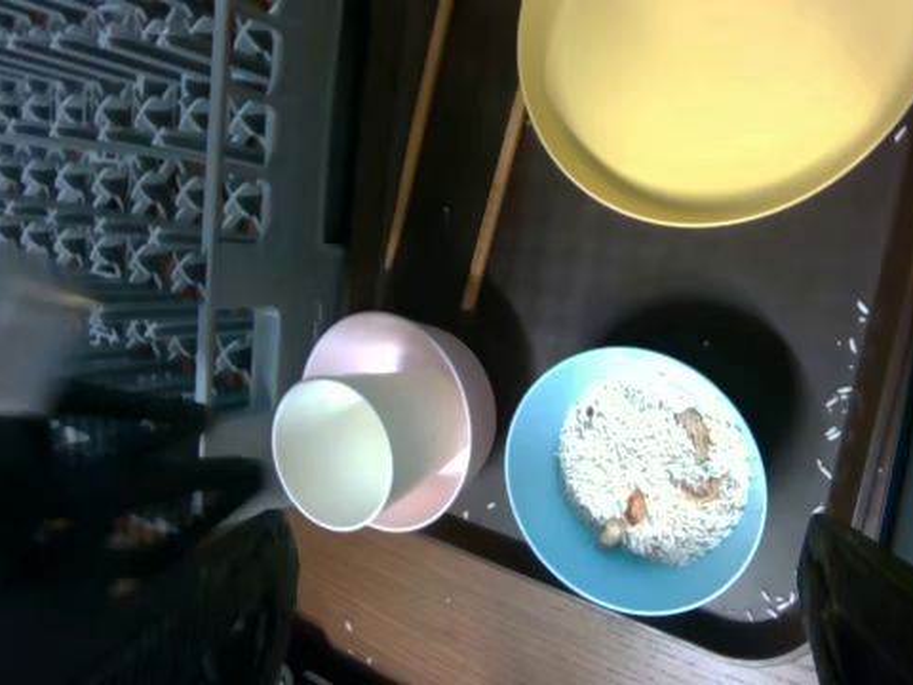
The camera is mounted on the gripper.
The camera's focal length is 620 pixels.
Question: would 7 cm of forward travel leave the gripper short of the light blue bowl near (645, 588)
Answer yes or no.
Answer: Yes.

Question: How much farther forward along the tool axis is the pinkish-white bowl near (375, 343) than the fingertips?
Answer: 23.1 cm.

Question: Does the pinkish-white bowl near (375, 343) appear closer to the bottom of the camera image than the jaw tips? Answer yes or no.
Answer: No.

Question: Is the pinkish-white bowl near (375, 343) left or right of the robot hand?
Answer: Left.

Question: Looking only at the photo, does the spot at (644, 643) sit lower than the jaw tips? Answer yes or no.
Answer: Yes.

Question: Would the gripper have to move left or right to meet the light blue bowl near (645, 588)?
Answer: Right.

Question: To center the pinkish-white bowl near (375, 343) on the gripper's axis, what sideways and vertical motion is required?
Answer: Left by 9.1 cm, down by 7.0 cm.

